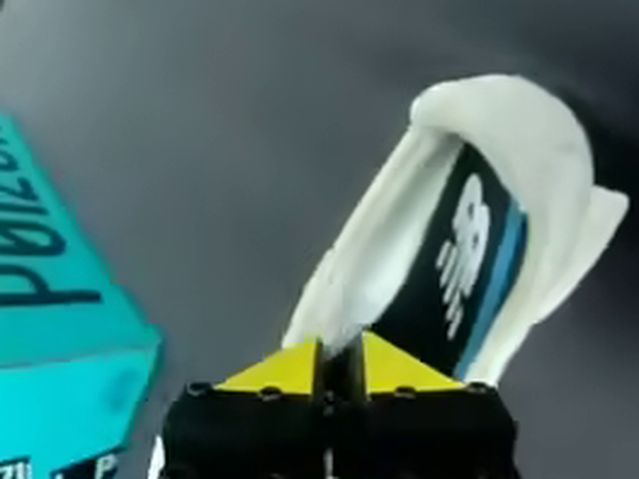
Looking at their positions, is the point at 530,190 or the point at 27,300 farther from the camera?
the point at 27,300

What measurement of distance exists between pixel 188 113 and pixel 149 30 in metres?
0.101

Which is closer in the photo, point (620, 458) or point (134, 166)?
point (620, 458)

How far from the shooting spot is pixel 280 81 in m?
0.315

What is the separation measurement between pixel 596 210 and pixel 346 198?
139 mm

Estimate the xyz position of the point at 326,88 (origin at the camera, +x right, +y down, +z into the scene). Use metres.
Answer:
(0.004, -0.089, 0.297)

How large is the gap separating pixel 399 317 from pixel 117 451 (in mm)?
372

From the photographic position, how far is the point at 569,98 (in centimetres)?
22.1

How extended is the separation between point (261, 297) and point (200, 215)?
0.251ft

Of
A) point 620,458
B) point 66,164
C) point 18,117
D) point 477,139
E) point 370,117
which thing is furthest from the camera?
point 18,117

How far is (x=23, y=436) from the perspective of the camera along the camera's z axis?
0.996 feet

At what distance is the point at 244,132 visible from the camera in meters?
0.332

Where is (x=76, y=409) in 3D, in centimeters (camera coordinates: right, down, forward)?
(-17.6, 13.1, 33.3)

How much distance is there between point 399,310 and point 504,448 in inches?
2.76

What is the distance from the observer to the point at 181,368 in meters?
0.367

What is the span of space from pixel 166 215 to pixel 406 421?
32.1 cm

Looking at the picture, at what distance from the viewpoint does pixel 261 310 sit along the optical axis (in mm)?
324

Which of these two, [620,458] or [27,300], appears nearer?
[620,458]

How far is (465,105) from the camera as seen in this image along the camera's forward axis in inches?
5.06

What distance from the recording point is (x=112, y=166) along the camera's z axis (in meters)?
0.413

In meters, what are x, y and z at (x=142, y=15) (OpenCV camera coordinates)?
(-0.159, -0.190, 0.400)

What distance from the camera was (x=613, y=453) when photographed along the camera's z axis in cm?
21.2

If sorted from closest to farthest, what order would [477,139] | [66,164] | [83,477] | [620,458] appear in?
[477,139]
[620,458]
[83,477]
[66,164]
